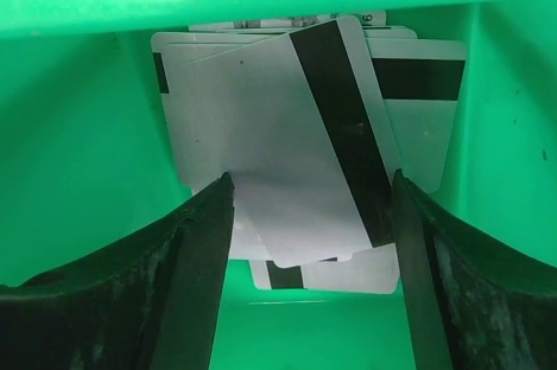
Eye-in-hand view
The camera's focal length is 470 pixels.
Sideways adjustment for the card at (x=283, y=112)? Reply in plain English. -> It comes to 0.7 cm left.
how far in front of the tool tip is the card at (x=283, y=112), along the approach
Reply in plain English. -> 1.0 cm ahead.
